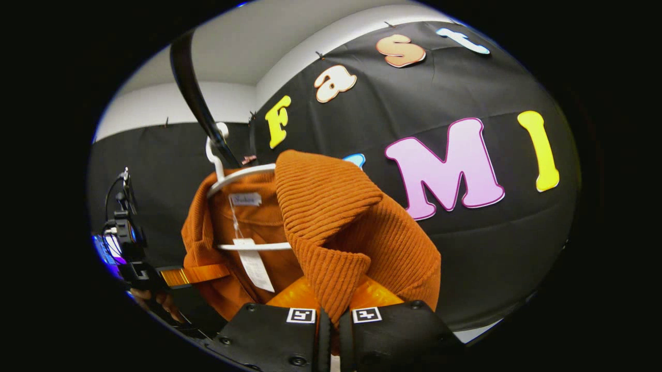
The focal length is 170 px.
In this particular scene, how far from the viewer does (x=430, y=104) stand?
39.0 centimetres

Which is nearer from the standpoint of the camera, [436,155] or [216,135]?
[216,135]

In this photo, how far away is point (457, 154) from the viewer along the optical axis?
1.196 feet

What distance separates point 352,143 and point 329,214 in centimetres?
54.2

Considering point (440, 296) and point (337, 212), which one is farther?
point (440, 296)

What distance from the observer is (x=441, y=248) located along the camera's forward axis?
0.409m

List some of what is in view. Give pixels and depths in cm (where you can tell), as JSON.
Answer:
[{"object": "hanger", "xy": [252, 171]}, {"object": "rail", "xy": [196, 103]}, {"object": "jacket", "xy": [331, 217], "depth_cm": 9.3}]

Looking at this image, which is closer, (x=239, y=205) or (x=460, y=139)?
(x=239, y=205)

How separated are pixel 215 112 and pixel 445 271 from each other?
7.929 ft

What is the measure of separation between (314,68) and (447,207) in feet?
3.206

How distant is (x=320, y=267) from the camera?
0.085m

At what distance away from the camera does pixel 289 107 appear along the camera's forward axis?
794 mm

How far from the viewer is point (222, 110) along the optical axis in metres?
1.432

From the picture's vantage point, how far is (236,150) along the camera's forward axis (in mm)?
997

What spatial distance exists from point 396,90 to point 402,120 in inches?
5.60

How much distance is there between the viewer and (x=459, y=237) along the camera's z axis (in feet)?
1.218

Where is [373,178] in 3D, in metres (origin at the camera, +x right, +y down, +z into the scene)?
(0.141, -0.045, 0.553)

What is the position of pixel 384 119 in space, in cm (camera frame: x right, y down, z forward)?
(18.0, -27.5, 49.9)
